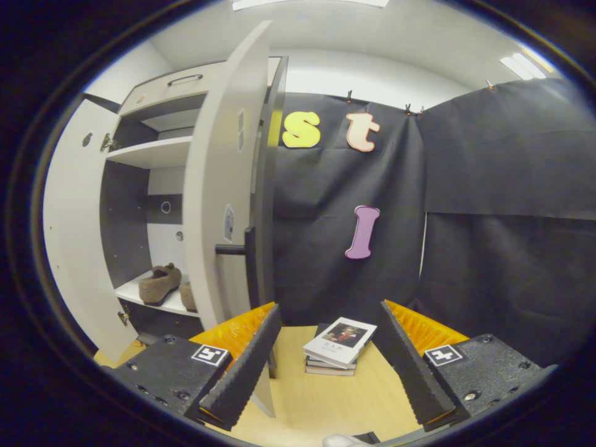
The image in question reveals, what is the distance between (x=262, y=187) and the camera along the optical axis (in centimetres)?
36.8

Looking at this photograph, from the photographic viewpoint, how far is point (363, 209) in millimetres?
911

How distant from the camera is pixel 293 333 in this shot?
0.74 meters

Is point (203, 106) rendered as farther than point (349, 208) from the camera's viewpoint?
No

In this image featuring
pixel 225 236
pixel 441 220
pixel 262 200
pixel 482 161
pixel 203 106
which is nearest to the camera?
pixel 203 106

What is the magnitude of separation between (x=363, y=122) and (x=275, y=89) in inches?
29.80

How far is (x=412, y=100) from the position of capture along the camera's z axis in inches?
34.78

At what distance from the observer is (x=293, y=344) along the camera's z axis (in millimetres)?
652

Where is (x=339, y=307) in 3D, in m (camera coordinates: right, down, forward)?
(0.202, 0.496, 0.928)

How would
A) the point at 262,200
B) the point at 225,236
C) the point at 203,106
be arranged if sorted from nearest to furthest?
1. the point at 203,106
2. the point at 225,236
3. the point at 262,200

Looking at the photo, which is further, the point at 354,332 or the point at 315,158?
the point at 315,158

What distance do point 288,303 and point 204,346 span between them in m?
0.92

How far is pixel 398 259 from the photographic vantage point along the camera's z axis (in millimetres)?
896

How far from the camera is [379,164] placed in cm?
91.1

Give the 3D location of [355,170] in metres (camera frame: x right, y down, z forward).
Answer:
(0.277, -0.301, 0.921)

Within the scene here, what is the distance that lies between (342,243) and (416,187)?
1.659 feet

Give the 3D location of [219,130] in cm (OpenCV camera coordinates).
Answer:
(-6.9, -8.8, 14.1)

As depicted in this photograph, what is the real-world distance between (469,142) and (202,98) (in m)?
0.99

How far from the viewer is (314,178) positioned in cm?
92.6

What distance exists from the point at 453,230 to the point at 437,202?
0.18 m

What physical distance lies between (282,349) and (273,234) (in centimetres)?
56.3

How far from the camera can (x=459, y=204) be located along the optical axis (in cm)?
63.4

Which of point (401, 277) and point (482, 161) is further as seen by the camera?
point (401, 277)
